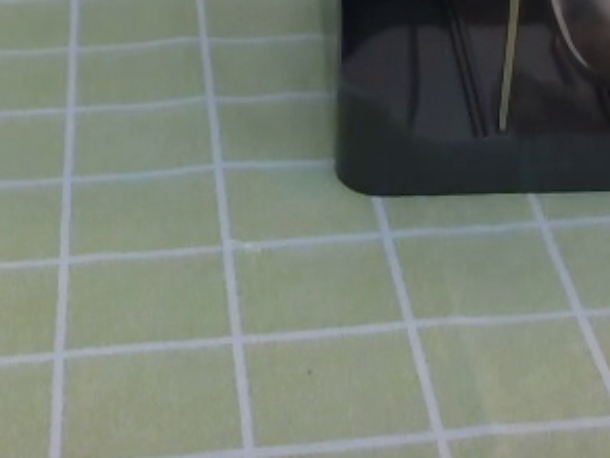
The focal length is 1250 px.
[request] Tell me how far into the scene the spot at pixel column 323, row 117 sits, measured from the camera. Report lengths in inches.
[reply] 18.3
[request] Please tell me the depth of the spot at pixel column 400, row 438 as seen from the camera. Report lengths in inches.
[reply] 13.4
[request] Is it more than 7 inches from the camera to the spot at pixel column 103, row 136? Answer yes or no.
[reply] Yes.
